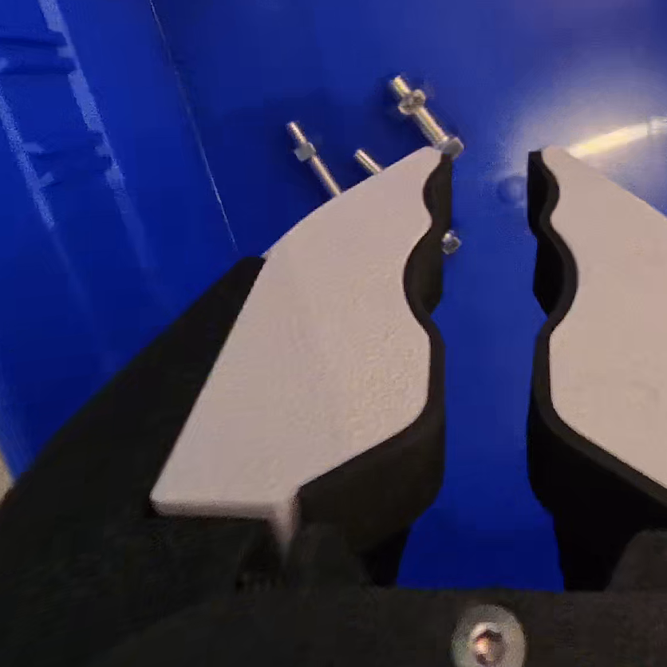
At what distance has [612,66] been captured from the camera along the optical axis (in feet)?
0.602

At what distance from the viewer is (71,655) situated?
0.065m

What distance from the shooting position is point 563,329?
0.080 m

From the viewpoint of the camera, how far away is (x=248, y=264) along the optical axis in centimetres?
9.9

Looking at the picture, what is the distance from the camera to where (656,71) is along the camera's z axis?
0.598 feet

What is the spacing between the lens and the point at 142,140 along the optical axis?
178 millimetres

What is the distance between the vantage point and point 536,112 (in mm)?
193

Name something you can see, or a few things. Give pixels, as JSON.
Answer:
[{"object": "tiny loose nut", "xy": [450, 243]}]

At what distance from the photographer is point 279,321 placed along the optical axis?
0.090m
